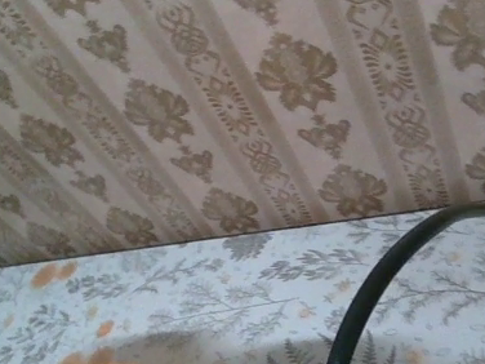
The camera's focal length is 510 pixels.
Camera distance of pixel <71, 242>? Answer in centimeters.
68.4
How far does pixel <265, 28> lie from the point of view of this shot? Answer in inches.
15.1
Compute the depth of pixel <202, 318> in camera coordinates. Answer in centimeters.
49.0
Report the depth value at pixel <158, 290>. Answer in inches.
21.7
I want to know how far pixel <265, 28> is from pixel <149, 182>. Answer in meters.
0.235
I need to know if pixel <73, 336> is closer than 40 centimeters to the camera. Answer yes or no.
no
